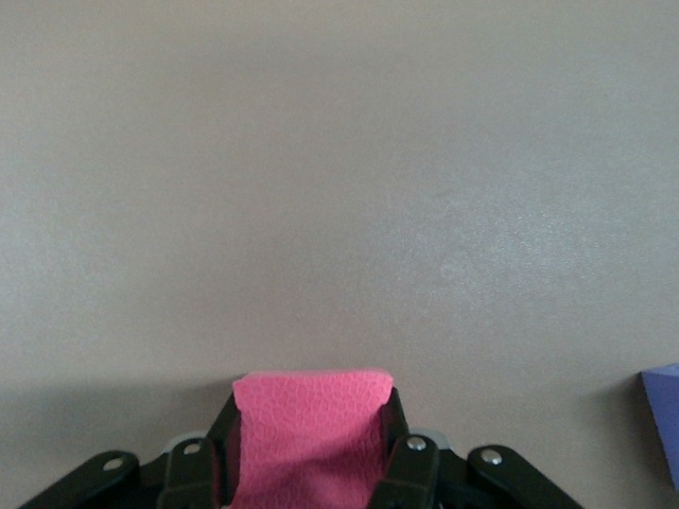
Query: Find the distance between the red block at (308,423) and the camera. (Unit: centimeters) Round it. Leave out the unit.
Result: 14
Query: Find the distance between pixel (425,451) and the camera. (Unit: centimeters) Round it. Leave out the unit.
Result: 11
Query: Find the distance between pixel (190,60) and the camera. (Unit: centimeters) Round it. Leave out the unit.
Result: 23
